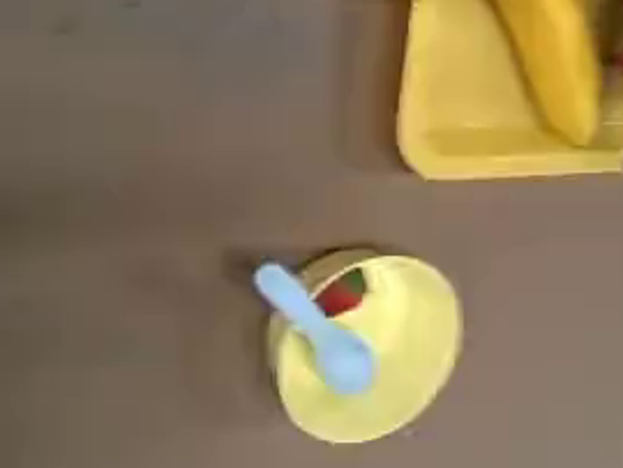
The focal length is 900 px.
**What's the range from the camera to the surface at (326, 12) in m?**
Approximately 0.485 m.

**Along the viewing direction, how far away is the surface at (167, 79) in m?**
Approximately 0.460 m.

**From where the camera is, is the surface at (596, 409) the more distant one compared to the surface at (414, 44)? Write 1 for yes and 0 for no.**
1

